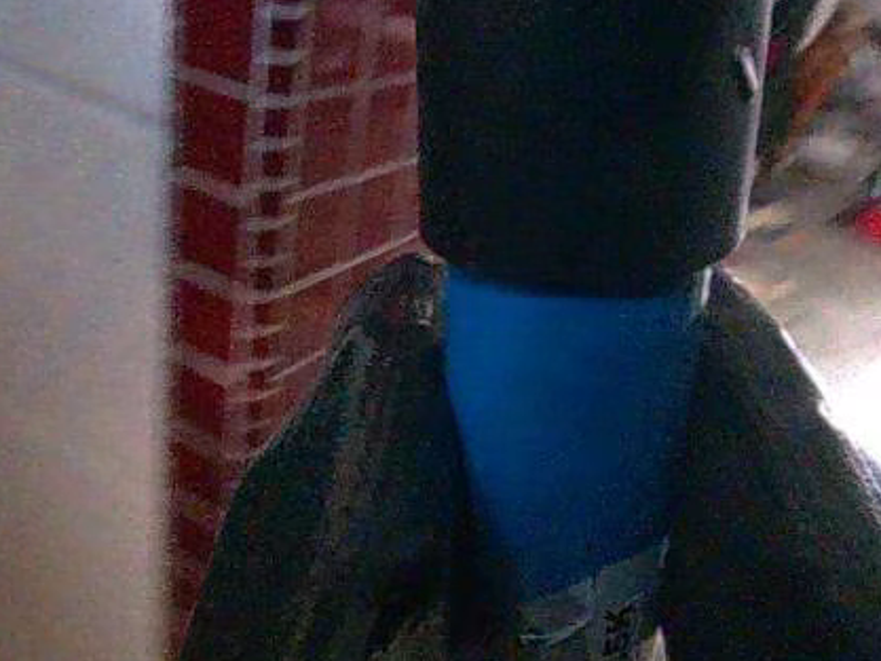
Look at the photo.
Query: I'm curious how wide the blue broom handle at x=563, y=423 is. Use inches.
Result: The blue broom handle at x=563, y=423 measures 0.7 inches across.
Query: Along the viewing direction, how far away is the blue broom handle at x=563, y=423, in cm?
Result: The distance between the lens and the blue broom handle at x=563, y=423 is 6.4 centimetres.
